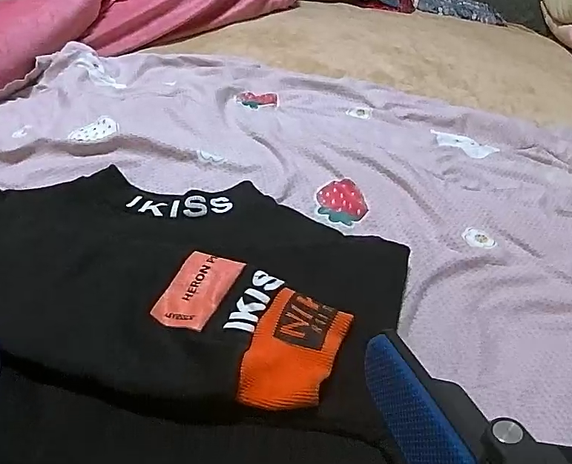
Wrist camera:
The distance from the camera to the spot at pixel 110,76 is 695 mm.
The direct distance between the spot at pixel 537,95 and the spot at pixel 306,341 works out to 860 mm.
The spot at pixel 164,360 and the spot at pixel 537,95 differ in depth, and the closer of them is the spot at pixel 164,360.
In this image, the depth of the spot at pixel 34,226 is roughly 340 mm.
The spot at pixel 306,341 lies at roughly 271 mm from the camera.
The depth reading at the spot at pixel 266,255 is 336 mm.
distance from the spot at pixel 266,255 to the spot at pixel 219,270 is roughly 40 mm
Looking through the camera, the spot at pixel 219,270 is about 314 mm away.
